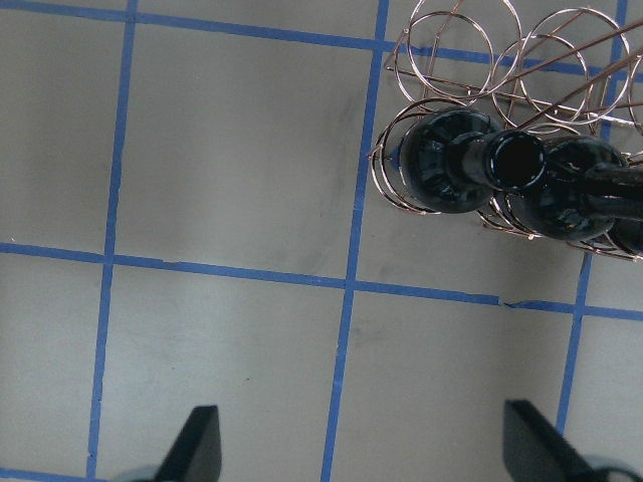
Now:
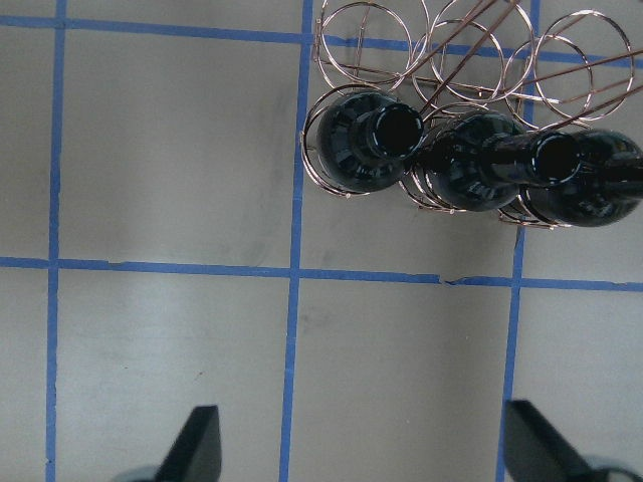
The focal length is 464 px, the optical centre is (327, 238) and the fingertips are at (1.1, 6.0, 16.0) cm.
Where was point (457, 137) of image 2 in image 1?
[550, 162]
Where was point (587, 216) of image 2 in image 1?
out of view
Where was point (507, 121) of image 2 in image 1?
[603, 147]
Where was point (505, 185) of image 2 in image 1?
[600, 217]
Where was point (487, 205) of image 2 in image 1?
[574, 235]
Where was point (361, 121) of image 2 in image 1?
[458, 142]
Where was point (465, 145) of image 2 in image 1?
[561, 171]
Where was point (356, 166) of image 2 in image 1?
[443, 185]
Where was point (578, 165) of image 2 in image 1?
out of view
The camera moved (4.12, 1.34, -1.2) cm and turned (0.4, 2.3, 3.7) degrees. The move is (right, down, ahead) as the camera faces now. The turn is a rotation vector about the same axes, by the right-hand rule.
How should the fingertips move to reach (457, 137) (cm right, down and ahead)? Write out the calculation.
Same point in image 1: (550, 162)
Lens distortion: small
With the camera's turn undone = (550, 162) rotated by (-0.4, -2.3, -3.7) degrees = (522, 153)
Shift in x = 522 - 457 = 65 px
Pixels from centre = 522 - 327 = 195 px
Depth = (focal length * move right - pixels from centre * move ahead) / shift = (464 * 4.12 - 195 * (-1.2)) / 65 = (1911.68 - (-234)) / 65 = 2145.68 / 65 = 33.0 cm
Right of the camera = (x - centre x) * depth / focal length = (457 - 327) * 33.0 / 464 = 9.2 cm
Down from the camera = (y - centre y) * depth / focal length = (137 - 238) * 33.0 / 464 = -7.2 cm
From the fingertips = (right, down, depth) - fingertips = (9.2, -7.2, 33.0) - (1.1, 6.0, 16.0) = (8.1, -13.2, 17.0) cm
Between the fingers? no
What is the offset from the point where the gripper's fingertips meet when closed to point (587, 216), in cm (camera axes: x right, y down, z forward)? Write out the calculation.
Same point in image 1: out of view, so can't triangulate
Depth ~ 33.3 cm
Right of the camera = (x - centre x) * depth / focal length = (587 - 327) * 33.3 / 464 = 18.7 cm
Down from the camera = (y - centre y) * depth / focal length = (216 - 238) * 33.3 / 464 = -1.6 cm
From the fingertips = (right, down, depth) - fingertips = (18.7, -1.6, 33.3) - (1.1, 6.0, 16.0) = (17.6, -7.6, 17.3) cm
Between the fingers? no
